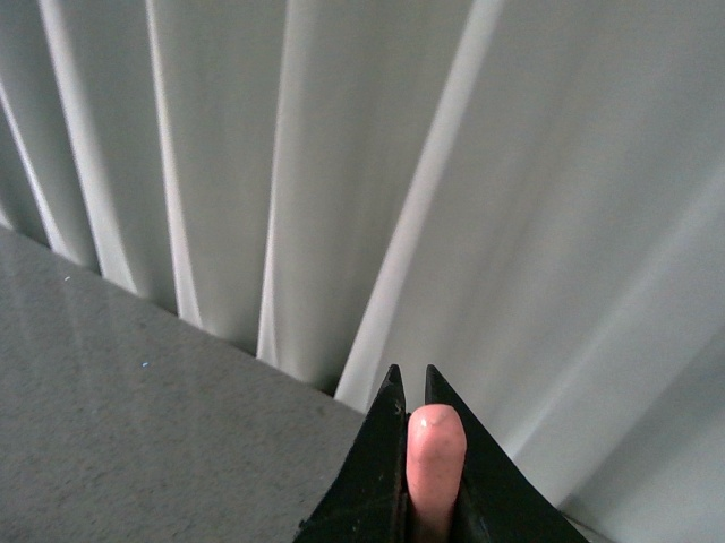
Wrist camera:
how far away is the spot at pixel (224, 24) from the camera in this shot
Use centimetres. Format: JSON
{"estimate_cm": 39.7}
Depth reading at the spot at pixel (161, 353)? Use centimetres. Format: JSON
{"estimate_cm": 58.8}
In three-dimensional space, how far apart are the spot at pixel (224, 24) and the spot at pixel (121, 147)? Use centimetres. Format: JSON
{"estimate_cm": 22.3}
